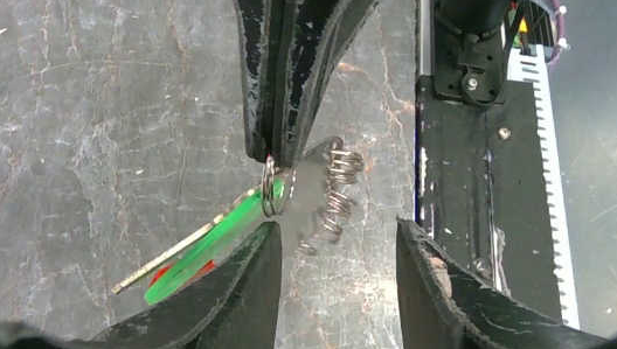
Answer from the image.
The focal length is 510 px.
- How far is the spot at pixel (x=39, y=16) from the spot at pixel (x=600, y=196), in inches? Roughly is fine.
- Approximately 21 in.
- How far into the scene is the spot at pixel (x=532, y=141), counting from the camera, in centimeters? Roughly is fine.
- Approximately 45 cm.
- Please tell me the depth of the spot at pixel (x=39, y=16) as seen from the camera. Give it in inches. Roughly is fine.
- Approximately 18 in.
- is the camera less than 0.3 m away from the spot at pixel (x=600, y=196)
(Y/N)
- N.
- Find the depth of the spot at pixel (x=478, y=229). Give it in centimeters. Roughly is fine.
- Approximately 41 cm.
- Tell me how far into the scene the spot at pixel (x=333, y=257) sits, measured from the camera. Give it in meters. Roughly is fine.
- Approximately 0.39 m.
